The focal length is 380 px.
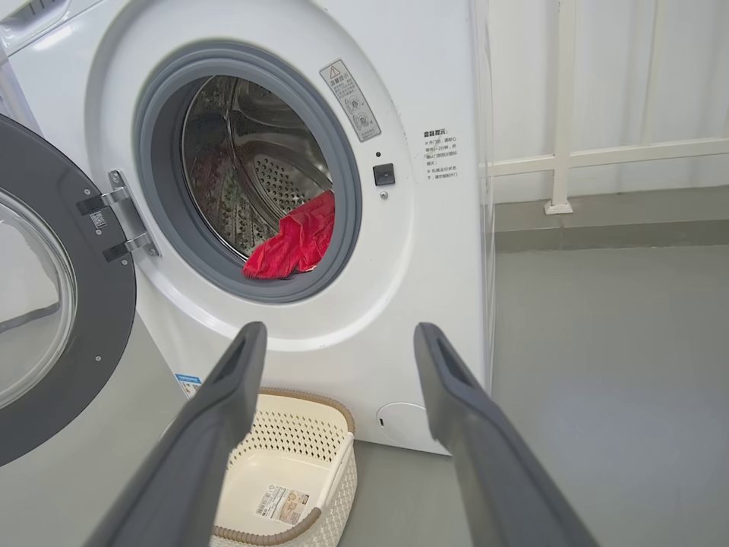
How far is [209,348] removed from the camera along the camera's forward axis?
1.966 ft

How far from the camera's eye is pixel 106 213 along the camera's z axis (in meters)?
0.479

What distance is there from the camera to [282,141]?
0.710 meters

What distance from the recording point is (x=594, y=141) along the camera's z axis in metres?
0.995

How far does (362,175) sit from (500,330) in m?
0.544

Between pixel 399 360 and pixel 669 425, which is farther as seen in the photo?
pixel 669 425

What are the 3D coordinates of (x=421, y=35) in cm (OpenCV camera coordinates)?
(4.6, -19.6, 30.4)

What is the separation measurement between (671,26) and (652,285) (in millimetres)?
581

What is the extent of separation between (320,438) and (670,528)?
1.487 ft

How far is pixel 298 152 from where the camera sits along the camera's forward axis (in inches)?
28.20

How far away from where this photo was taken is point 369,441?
23.52 inches

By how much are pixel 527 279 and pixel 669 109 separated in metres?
0.525

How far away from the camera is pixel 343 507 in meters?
0.469

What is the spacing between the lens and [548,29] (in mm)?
891

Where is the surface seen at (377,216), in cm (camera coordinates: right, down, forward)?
(1.4, -6.4, 41.6)

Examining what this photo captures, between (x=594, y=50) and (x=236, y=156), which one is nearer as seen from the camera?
(x=236, y=156)

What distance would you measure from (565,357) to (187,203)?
28.15 inches

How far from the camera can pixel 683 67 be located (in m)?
0.874

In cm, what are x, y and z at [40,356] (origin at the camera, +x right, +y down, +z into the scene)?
(-41.2, 10.7, 42.3)

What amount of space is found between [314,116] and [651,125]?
95.8cm

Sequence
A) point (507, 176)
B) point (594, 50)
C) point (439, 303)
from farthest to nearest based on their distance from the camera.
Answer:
point (507, 176) → point (594, 50) → point (439, 303)

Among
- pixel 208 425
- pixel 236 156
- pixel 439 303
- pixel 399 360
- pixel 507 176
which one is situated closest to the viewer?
pixel 208 425
